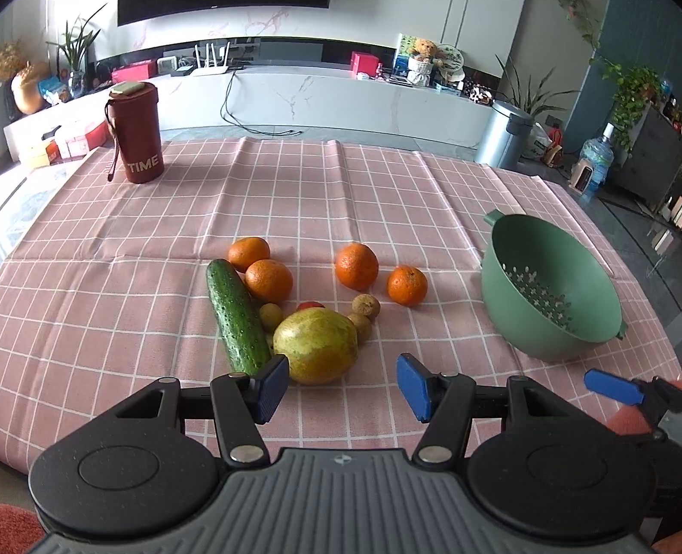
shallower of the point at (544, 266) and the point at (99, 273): point at (99, 273)
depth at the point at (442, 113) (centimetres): 163.9
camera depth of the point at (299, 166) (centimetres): 51.3
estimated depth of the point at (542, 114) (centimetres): 186.2
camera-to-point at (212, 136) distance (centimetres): 145.9
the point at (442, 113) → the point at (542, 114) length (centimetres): 101.1
